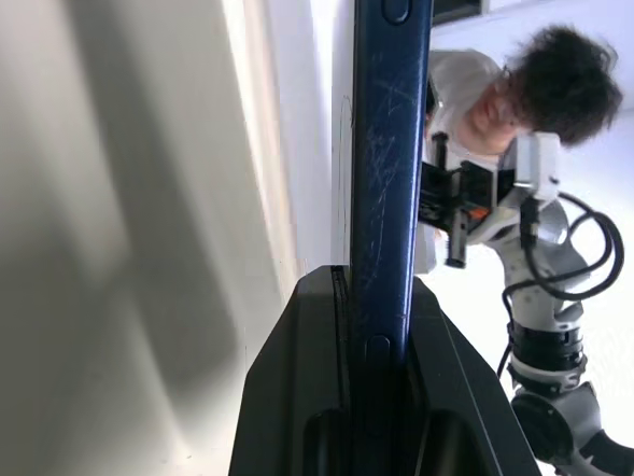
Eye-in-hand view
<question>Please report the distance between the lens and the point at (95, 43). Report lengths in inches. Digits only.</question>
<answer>4.5</answer>
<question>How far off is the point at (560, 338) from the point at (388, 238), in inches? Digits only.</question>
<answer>14.4</answer>
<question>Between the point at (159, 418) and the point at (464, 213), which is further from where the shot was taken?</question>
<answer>point at (464, 213)</answer>
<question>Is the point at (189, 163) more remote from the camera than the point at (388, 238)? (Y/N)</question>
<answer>Y.</answer>
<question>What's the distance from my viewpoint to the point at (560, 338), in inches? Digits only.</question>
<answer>14.1</answer>
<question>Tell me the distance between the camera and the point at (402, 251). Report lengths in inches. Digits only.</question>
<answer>2.5</answer>
